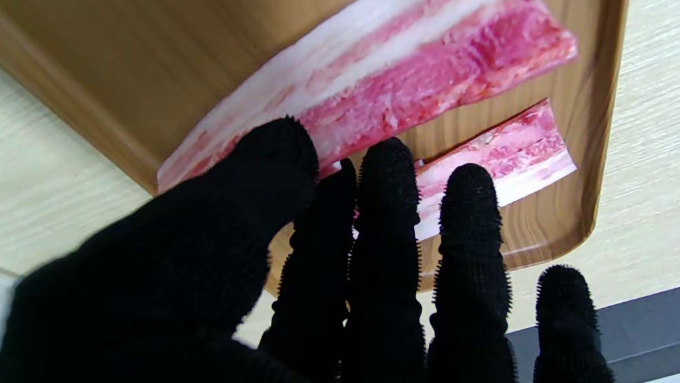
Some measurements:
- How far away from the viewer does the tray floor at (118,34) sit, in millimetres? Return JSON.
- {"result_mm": 137}
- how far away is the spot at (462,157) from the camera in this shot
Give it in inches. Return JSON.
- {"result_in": 7.2}
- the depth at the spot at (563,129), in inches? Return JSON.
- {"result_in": 7.1}
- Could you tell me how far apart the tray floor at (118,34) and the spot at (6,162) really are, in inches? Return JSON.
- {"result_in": 3.9}
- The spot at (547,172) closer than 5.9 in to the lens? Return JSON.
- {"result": false}
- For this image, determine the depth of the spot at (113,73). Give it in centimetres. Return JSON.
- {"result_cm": 14.7}
